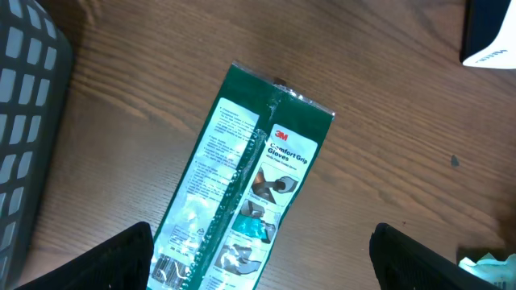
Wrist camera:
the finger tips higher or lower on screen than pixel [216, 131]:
lower
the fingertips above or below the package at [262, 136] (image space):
below
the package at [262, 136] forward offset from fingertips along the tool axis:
209 mm
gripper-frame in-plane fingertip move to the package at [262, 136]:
right by 3 mm / down by 53 mm
